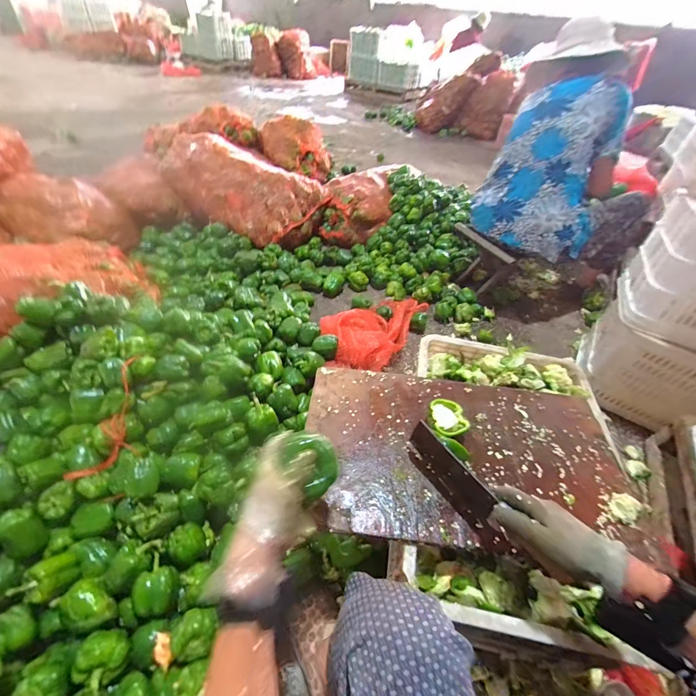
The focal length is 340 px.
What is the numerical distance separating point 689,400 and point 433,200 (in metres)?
1.277

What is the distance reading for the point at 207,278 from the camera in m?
1.284

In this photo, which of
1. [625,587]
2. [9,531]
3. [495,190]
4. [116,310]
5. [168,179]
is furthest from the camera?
[168,179]

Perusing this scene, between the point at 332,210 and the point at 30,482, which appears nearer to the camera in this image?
the point at 30,482

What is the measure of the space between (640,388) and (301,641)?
1100mm

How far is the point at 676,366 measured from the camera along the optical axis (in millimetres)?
902

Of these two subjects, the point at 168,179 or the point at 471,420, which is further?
the point at 168,179

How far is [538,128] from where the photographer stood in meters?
1.190

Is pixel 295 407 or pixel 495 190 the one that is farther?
pixel 495 190

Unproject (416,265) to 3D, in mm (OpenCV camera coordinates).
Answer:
(311, -376, 1551)

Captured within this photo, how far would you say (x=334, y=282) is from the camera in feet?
4.597

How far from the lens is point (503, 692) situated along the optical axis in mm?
582

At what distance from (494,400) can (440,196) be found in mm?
1484

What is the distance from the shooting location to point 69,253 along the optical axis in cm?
108.1

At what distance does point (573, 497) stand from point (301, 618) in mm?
523

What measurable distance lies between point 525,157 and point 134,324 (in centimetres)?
138.9

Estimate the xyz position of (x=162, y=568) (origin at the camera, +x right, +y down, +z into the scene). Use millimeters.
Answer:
(-327, 389, 602)

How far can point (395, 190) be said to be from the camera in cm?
188.1

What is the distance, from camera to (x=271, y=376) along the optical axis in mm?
927

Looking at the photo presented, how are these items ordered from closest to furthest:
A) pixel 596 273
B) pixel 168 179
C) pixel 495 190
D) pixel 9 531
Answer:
1. pixel 9 531
2. pixel 495 190
3. pixel 168 179
4. pixel 596 273

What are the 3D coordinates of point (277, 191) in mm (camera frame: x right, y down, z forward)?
(-320, -706, 1535)

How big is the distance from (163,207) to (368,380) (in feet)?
4.770

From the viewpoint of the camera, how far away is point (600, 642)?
0.409 m
